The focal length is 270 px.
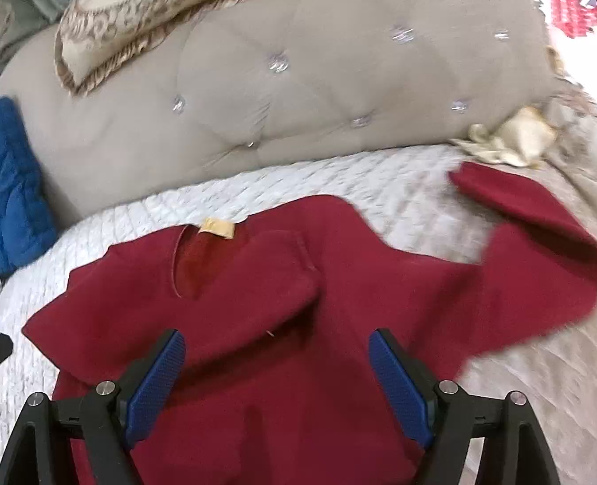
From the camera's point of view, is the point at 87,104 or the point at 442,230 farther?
the point at 87,104

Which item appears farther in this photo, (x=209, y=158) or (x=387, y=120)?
(x=209, y=158)

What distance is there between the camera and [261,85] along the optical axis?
1.003 feet

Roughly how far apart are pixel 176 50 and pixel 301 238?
328mm

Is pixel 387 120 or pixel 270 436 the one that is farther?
pixel 387 120

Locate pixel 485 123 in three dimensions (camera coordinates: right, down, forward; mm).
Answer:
(284, -181, 310)

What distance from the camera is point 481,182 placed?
8.88 inches

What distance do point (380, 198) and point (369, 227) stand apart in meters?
0.077

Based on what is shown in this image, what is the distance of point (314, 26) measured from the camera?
0.833ft

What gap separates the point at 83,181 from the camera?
447mm

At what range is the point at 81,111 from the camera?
1.122 feet

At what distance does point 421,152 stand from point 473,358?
0.910ft

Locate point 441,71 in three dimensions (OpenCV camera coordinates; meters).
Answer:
(0.190, -0.222, 0.267)

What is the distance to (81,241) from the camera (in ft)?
1.319

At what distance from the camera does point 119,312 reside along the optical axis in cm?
20.0

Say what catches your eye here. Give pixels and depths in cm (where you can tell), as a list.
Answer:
- blue padded garment [5,191]
- patterned cushion [152,18]
- tufted beige headboard [299,92]: 30.9 cm
- white quilted bed cover [134,222]: 37.6 cm
- yellow label [217,227]: 27.4 cm
- cream cloth [516,137]

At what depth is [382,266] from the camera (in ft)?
0.588

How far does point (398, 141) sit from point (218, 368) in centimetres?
35.7
